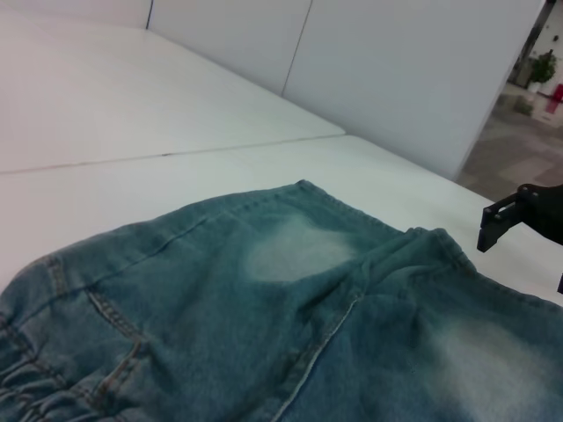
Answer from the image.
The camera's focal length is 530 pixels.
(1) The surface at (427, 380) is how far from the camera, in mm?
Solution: That's 377 mm.
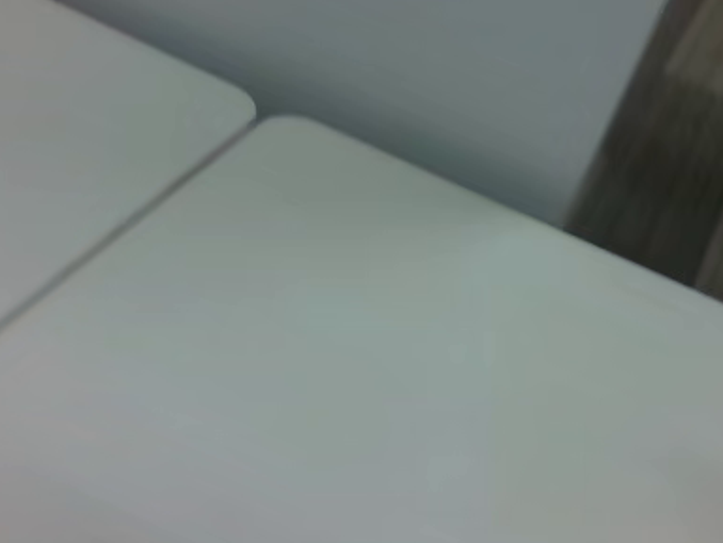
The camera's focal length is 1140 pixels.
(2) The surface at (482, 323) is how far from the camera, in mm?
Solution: That's 627 mm.
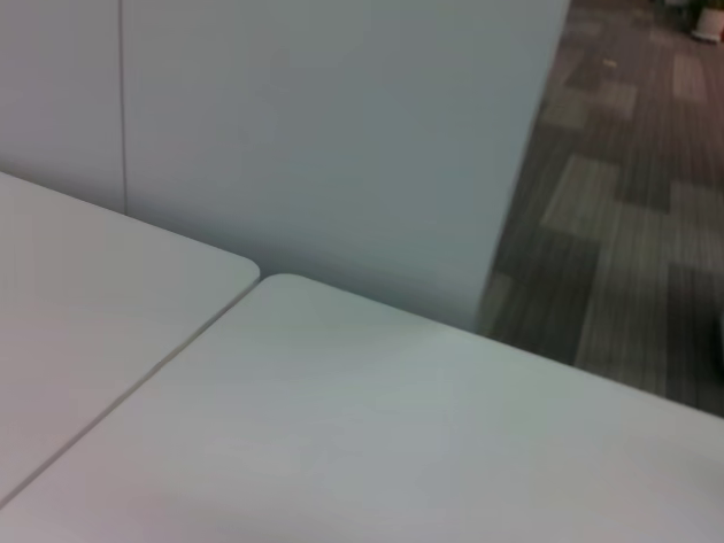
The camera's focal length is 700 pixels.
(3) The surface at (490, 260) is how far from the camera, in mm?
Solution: That's 637 mm.
